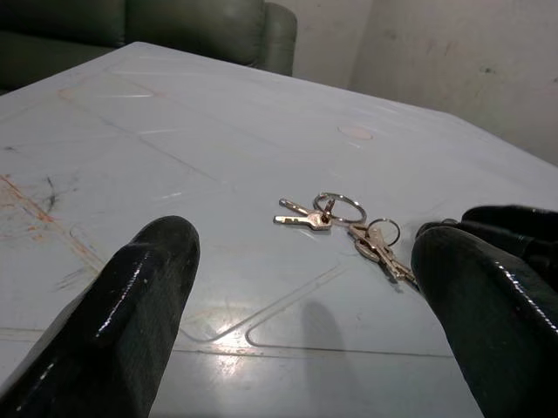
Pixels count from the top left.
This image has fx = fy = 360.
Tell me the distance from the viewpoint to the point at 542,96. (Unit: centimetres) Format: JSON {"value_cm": 80}
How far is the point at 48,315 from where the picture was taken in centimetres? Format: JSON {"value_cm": 14}
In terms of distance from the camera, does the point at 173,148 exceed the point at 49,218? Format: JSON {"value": true}
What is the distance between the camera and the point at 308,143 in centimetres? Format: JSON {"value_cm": 40}
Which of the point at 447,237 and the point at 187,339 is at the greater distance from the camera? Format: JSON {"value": "point at 187,339"}
